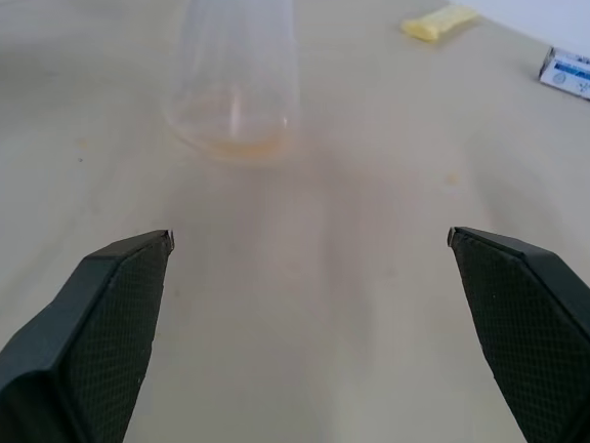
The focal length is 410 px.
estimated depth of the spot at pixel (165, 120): 10.0 inches
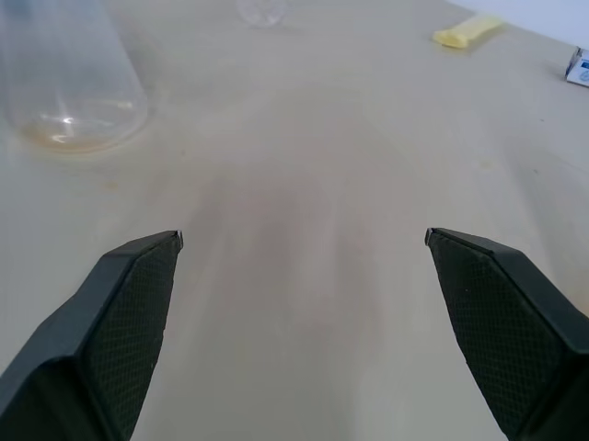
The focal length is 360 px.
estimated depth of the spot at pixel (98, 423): 2.4 inches
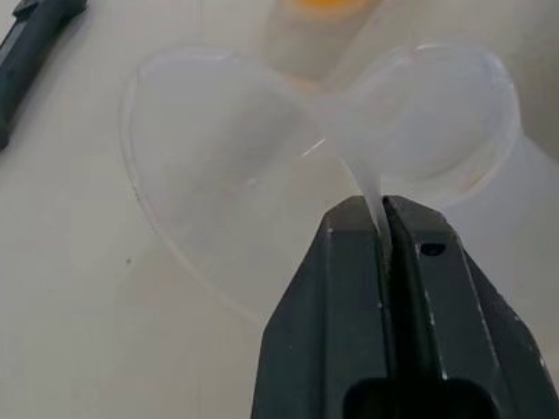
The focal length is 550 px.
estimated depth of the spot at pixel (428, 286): 2.6 inches
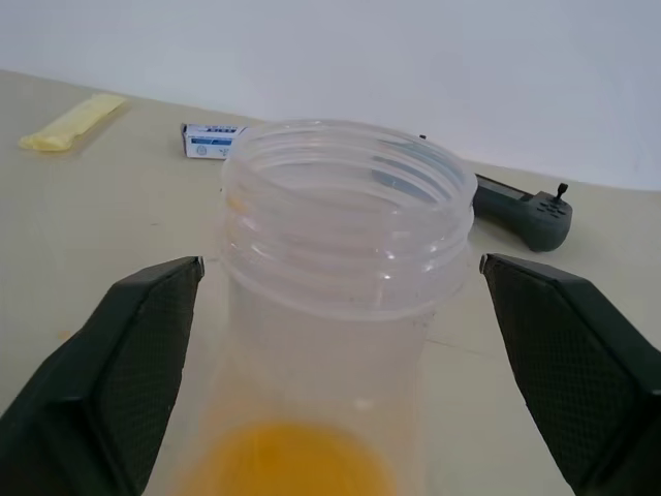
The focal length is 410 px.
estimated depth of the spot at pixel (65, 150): 17.9 inches
